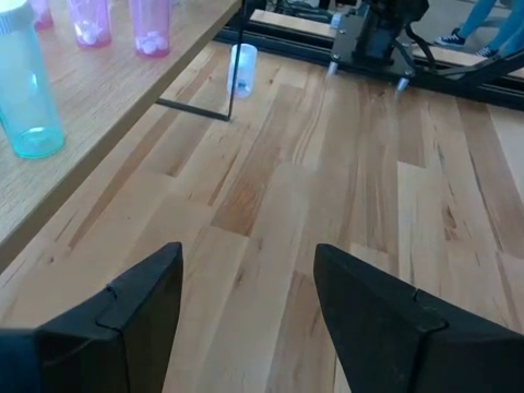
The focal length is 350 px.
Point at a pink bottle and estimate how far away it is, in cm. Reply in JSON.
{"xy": [100, 37], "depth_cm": 23.1}
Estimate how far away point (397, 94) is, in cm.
51.3
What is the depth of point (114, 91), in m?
0.199
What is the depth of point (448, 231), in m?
0.339
